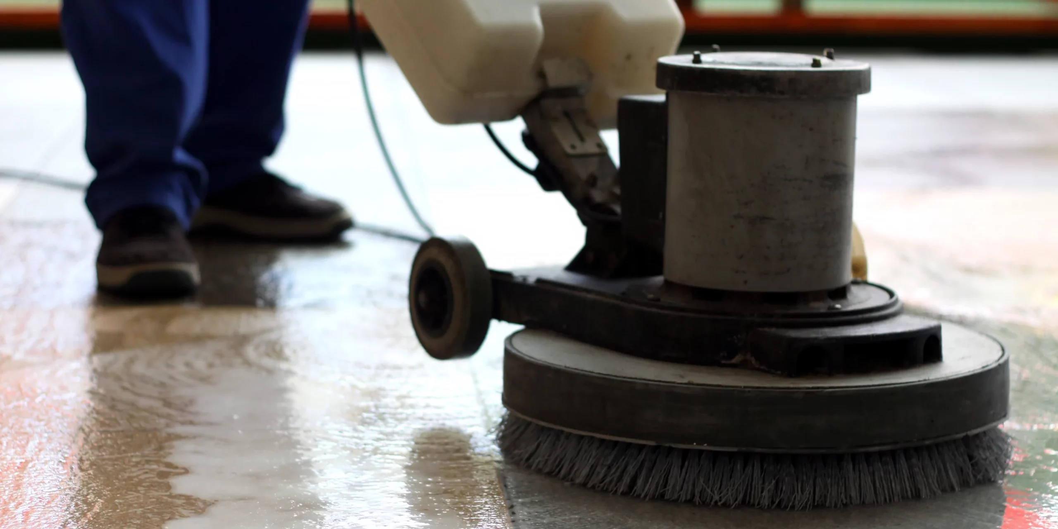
Input: Edge to edge, how wide is the cylindrical motor housing? Use m.
Output: 0.16 m
Input: How far is the metal bracket on machine at (583, 170) to the dark work shoe at (272, 213)? Use m.
Output: 0.97 m
Input: Please report the distance between the lens and the dark work shoe at (272, 213). Use m.
Output: 2.79 m
Input: Hey, how wide's the dark work shoe at (272, 213)? Use m.
Output: 0.09 m
Input: Which is nearest the camera out of the cylindrical motor housing and the shoe sole at (271, 225)?
Output: the cylindrical motor housing
Input: What's the distance to the metal bracket on machine from the camera position? Use m.
Output: 1.92 m
Input: Longest side of the circular scrubbing brush — how long? Use m.
Output: 0.45 m
